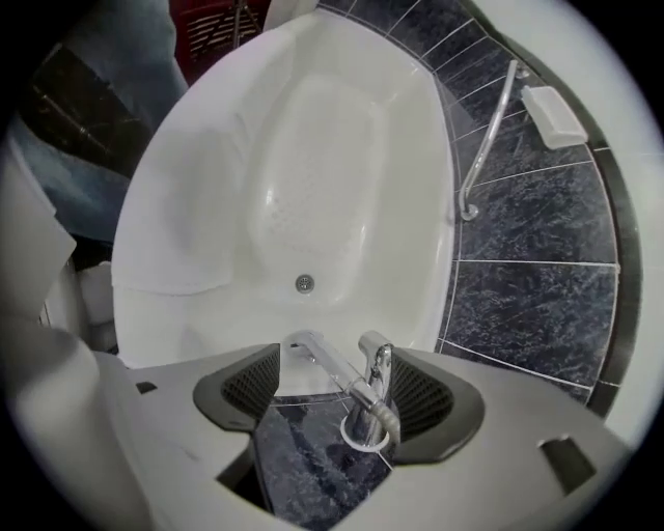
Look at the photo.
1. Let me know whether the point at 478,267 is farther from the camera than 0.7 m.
No
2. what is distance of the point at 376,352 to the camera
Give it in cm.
Approx. 19.6 cm
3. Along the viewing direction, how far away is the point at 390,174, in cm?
Approx. 43.2 cm
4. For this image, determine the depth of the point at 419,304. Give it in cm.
Approx. 38.1 cm
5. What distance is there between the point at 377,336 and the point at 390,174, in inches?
Approx. 18.3 in
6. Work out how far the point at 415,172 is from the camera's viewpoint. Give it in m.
Approx. 0.399 m
